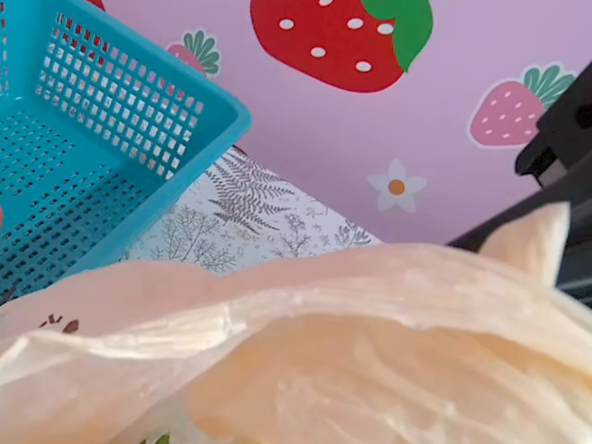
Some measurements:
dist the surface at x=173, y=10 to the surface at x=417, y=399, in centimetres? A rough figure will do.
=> approximately 71 centimetres
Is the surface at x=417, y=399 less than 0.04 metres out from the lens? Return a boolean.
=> false
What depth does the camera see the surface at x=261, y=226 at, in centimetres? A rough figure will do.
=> approximately 63 centimetres
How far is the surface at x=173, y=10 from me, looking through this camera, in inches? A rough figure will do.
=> approximately 29 inches
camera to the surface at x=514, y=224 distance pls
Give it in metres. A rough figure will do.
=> approximately 0.12 metres
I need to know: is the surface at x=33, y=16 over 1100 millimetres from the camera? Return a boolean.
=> false
